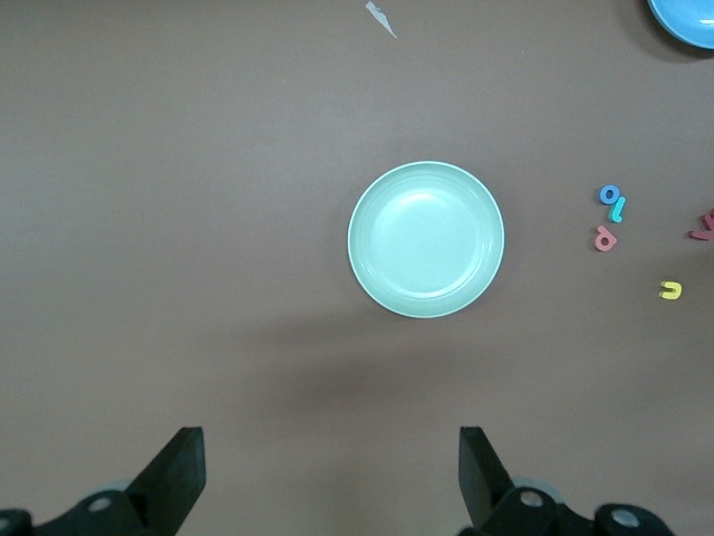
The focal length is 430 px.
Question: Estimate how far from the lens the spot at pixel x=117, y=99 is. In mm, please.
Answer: approximately 540 millimetres

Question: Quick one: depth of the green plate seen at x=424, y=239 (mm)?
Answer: approximately 561 millimetres

